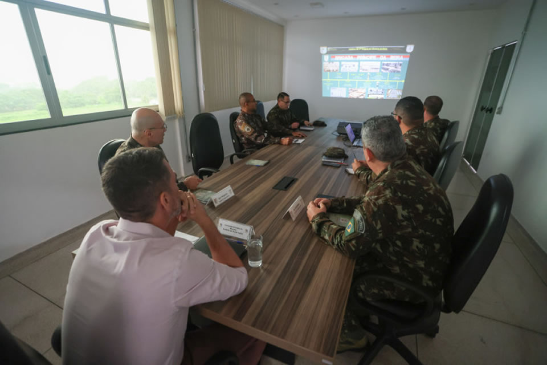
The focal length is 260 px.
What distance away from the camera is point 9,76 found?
7.10 feet

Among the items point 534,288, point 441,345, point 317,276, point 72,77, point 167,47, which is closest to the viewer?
point 317,276

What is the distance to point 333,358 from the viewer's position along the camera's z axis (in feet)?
2.43

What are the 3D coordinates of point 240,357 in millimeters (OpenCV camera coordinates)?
(-130, 679, 996)

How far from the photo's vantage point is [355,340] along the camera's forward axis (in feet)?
4.91

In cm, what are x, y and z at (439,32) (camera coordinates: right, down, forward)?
(355, -322, 550)

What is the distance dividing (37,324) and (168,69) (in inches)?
124

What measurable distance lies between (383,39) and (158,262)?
6.90m

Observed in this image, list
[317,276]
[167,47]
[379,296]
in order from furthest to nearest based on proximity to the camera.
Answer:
[167,47]
[379,296]
[317,276]

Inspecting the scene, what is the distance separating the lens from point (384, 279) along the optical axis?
44.5 inches

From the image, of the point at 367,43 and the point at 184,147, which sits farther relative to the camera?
the point at 367,43

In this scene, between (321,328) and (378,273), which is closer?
(321,328)

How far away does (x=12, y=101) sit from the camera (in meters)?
2.20

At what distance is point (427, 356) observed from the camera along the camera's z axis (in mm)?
1537

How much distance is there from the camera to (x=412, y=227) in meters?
1.10

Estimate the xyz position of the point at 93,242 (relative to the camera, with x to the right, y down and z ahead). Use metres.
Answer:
(-0.54, 0.18, 0.77)

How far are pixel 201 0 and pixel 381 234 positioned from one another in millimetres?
4307

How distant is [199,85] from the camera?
4.19 m

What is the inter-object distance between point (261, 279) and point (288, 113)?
3.64 meters

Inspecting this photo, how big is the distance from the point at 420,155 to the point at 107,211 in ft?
11.3

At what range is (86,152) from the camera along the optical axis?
2.77m

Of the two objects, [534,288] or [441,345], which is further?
[534,288]

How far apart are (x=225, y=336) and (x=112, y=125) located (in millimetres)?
2893
